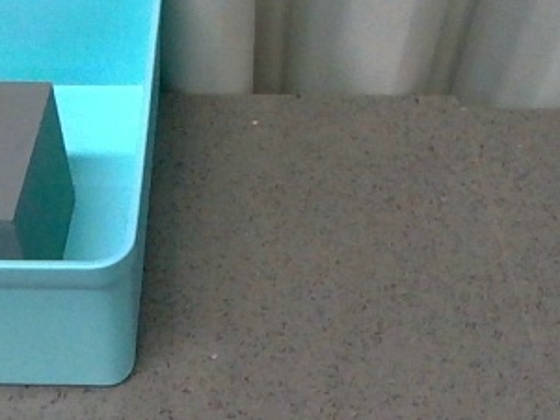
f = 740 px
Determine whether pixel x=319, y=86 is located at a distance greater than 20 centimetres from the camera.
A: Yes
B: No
A: Yes

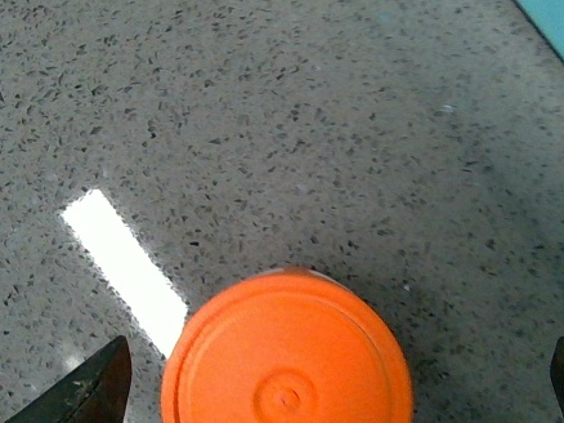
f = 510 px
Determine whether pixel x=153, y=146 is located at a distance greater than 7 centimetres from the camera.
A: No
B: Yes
B: Yes

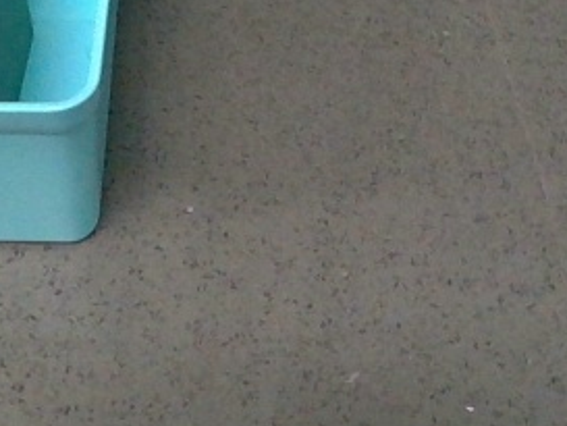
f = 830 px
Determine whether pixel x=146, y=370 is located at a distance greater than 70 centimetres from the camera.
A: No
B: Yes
A: No

